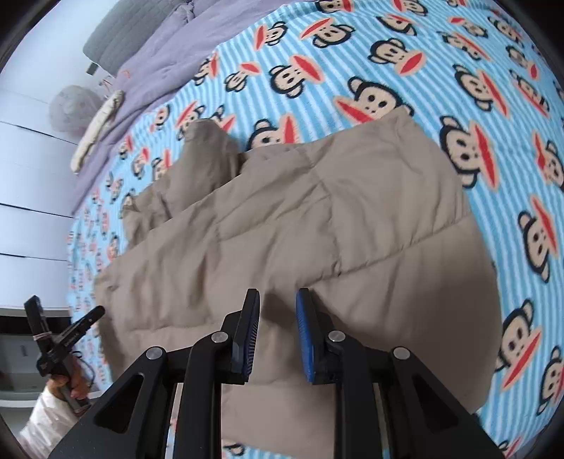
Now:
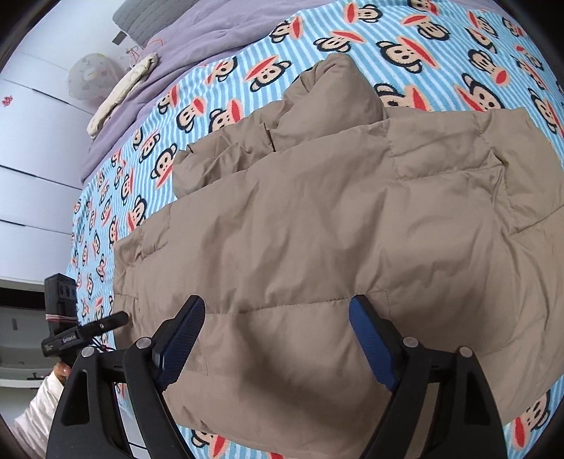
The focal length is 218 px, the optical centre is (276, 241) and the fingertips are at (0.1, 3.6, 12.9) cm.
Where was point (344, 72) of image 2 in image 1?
[189, 146]
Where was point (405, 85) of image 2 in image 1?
[281, 116]
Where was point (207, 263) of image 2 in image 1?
[135, 301]
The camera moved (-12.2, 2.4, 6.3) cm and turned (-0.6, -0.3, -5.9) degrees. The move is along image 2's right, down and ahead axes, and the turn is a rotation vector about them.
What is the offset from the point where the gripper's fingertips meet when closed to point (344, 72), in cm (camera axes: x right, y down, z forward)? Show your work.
Match in image 1: (189, 146)
Lens distortion: too large to triangulate
Estimated depth ≈ 12.3 cm
Right of the camera ≈ 5.2 cm
Down from the camera ≈ -12.9 cm
From the fingertips = (right, down, depth) - fingertips = (5.2, -12.9, 12.3) - (0.1, 3.6, 12.9) = (5.1, -16.5, -0.6) cm
Between the fingers? no
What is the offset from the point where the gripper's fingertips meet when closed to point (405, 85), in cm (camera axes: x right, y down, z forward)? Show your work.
Match in image 1: (281, 116)
Lens distortion: too large to triangulate
Estimated depth ≈ 16.3 cm
Right of the camera ≈ 14.4 cm
Down from the camera ≈ -17.3 cm
From the fingertips = (right, down, depth) - fingertips = (14.4, -17.3, 16.3) - (0.1, 3.6, 12.9) = (14.3, -20.9, 3.4) cm
Between the fingers? no
